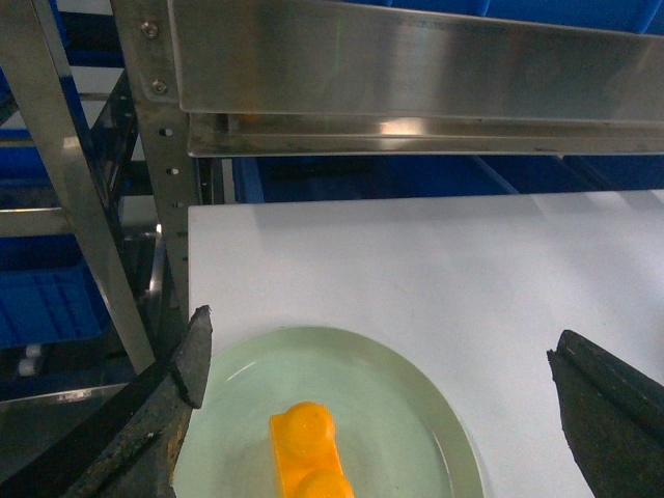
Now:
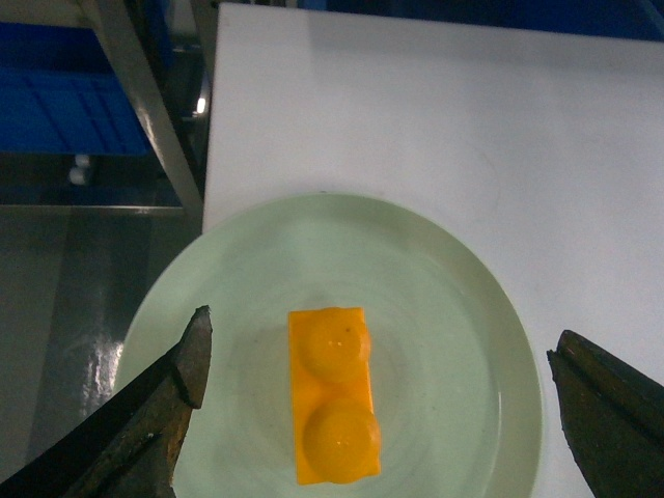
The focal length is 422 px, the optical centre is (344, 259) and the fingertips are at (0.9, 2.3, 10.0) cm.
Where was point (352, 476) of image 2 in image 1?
out of view
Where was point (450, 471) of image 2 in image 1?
out of view
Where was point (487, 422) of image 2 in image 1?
[442, 492]
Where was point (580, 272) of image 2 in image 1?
[486, 358]
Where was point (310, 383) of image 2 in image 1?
[293, 467]
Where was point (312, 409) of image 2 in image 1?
[298, 483]
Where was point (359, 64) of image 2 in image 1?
[295, 235]
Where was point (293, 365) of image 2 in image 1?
[278, 456]
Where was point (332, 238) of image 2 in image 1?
[294, 362]
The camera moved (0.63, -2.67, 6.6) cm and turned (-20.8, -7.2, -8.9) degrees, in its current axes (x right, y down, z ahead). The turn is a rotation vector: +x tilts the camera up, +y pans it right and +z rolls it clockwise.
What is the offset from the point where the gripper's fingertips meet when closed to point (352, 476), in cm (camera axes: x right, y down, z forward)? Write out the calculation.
Match in image 1: out of view, so can't triangulate
Estimated depth ≈ 13.5 cm
Right of the camera = (x − centre x) × depth / focal length = (352 − 344) × 13.5 / 422 = 0.3 cm
Down from the camera = (y − centre y) × depth / focal length = (476 − 259) × 13.5 / 422 = 6.9 cm
From the fingertips = (right, down, depth) − fingertips = (0.3, 6.9, 13.5) − (0.9, 2.3, 10.0) = (-0.6, 4.6, 3.5) cm
Between the fingers? no
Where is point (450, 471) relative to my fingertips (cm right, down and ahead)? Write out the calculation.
Match in image 1: out of view, so can't triangulate
Estimated depth ≈ 18.6 cm
Right of the camera = (x − centre x) × depth / focal length = (450 − 344) × 18.6 / 422 = 4.7 cm
Down from the camera = (y − centre y) × depth / focal length = (471 − 259) × 18.6 / 422 = 9.3 cm
From the fingertips = (right, down, depth) − fingertips = (4.7, 9.3, 18.6) − (0.9, 2.3, 10.0) = (3.8, 7.0, 8.6) cm
Between the fingers? no
